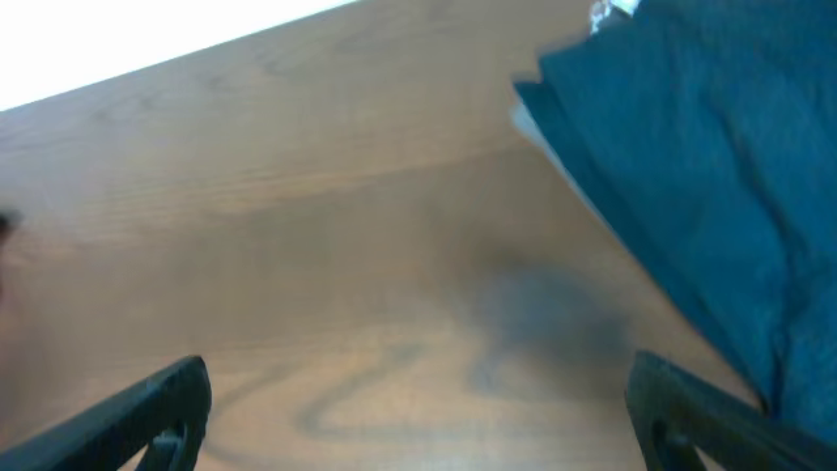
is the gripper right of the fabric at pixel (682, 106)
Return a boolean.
false

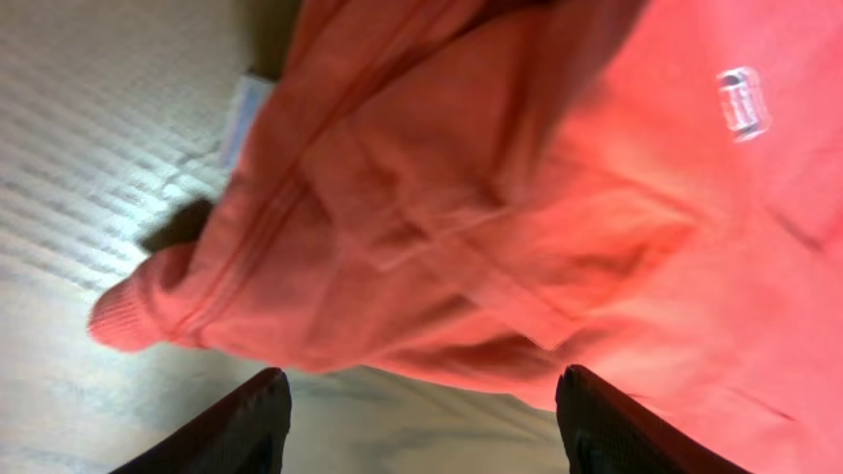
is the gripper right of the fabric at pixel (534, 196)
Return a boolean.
false

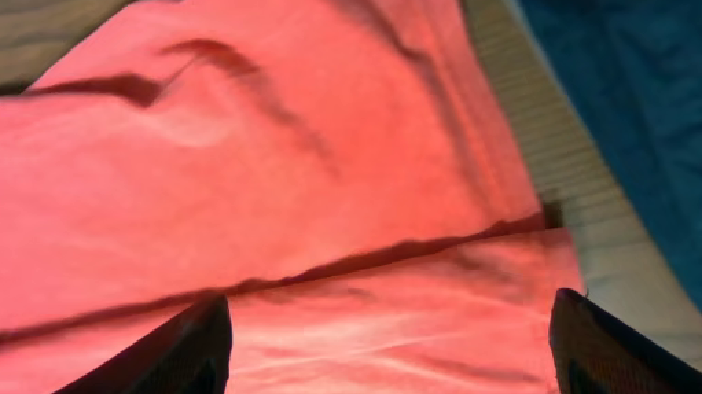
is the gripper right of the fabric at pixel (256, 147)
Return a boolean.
true

